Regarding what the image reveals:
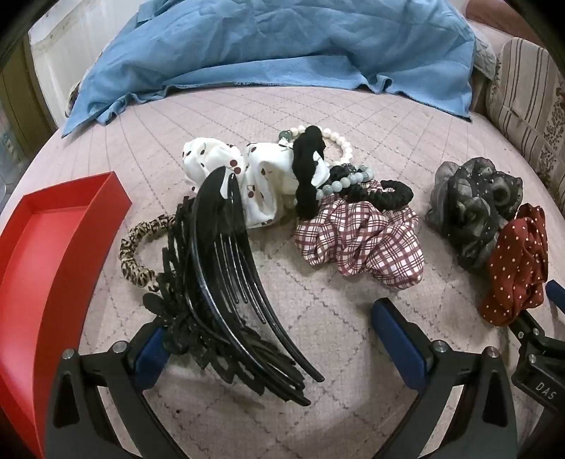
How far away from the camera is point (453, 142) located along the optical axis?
0.666 ft

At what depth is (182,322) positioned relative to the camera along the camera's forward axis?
80 mm

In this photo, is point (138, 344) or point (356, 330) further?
point (356, 330)

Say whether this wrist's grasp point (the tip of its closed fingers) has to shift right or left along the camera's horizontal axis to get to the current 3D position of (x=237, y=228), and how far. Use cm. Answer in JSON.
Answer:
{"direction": "left", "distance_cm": 2.0}

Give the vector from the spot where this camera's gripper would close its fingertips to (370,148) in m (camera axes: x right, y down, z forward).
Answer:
(0.086, -0.118, 0.052)

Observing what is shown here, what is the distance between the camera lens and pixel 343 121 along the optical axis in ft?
0.70

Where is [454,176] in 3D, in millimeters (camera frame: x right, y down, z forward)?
(112, -39, 103)

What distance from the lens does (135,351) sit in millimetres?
60

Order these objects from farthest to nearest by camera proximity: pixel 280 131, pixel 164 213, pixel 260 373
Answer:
pixel 280 131, pixel 164 213, pixel 260 373

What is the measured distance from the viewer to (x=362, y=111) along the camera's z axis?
0.23 meters

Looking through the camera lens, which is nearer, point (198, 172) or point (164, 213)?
point (198, 172)

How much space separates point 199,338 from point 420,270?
0.10 meters

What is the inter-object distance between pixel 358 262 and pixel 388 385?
6.6 centimetres

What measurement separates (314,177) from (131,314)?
0.418ft

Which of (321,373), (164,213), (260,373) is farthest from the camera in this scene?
(164,213)

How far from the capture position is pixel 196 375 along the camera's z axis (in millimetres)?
83

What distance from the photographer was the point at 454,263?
0.374 ft

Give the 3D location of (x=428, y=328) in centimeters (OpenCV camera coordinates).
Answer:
(8.2, 5.2, 9.2)

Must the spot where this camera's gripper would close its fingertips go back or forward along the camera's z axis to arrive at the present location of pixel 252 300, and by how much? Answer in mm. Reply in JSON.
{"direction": "back", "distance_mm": 33}

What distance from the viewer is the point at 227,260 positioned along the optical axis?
9.4 cm

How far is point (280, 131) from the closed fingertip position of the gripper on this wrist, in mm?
156

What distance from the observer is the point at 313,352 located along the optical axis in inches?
3.61

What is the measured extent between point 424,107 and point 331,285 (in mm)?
379

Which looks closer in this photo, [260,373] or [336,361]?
[260,373]

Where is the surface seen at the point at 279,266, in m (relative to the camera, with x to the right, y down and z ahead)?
(-0.001, 0.017, 0.119)

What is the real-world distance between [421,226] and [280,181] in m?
0.11

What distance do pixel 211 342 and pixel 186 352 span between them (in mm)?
20
